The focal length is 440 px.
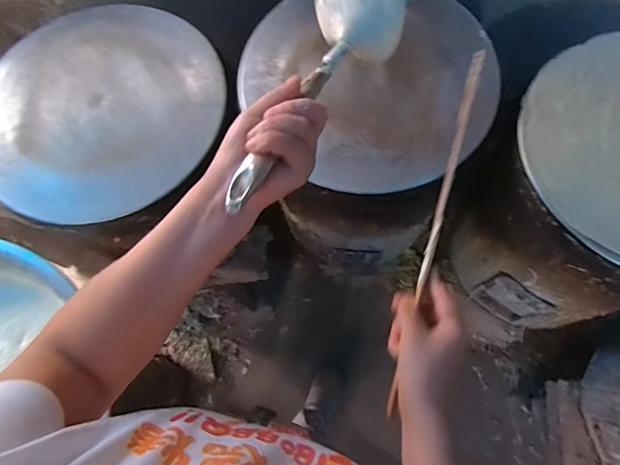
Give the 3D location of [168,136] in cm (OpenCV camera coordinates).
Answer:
(-21.0, -14.3, 64.6)

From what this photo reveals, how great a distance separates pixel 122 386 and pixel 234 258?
66.2 centimetres

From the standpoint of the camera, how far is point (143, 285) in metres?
0.346

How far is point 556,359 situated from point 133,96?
4.387ft

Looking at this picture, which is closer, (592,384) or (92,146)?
(92,146)

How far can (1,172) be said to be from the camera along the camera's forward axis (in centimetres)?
63.0

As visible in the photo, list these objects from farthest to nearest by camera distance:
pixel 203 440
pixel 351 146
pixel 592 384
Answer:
pixel 592 384, pixel 351 146, pixel 203 440

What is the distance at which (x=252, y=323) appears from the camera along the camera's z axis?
141.6 cm

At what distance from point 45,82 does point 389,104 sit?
1.687ft

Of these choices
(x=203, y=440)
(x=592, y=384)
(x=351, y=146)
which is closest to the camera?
(x=203, y=440)

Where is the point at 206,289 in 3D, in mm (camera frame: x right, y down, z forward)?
(-261, 143, 1126)

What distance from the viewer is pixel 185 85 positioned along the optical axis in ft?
2.153

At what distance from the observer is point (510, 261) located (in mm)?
774

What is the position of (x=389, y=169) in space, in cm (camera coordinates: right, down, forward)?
(10.7, -8.5, 58.6)

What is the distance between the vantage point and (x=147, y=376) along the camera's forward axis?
4.381ft

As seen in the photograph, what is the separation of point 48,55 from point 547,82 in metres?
0.768

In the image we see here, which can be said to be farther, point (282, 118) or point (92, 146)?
point (92, 146)

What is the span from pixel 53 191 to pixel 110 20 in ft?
0.930

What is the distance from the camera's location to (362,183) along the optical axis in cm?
58.6

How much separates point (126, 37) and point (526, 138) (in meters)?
0.613

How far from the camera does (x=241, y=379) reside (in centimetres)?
140.3

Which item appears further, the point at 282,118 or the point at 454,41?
the point at 454,41

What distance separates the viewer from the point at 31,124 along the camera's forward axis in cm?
64.4
